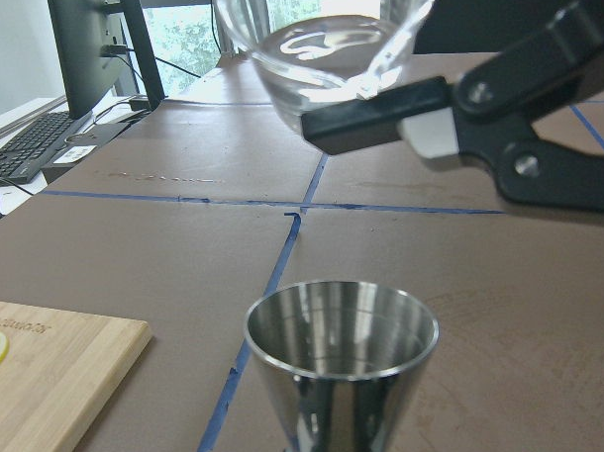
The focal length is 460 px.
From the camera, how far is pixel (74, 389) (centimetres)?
Roughly 33.8cm from the viewpoint.
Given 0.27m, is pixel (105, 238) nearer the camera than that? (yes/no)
no
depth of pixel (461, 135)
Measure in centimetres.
Looks like 11.0cm.
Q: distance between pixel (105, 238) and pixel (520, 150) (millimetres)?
That's roughly 529mm.
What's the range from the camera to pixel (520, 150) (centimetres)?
10.2cm from the camera.
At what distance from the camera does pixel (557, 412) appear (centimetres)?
I'd say 31.4cm.
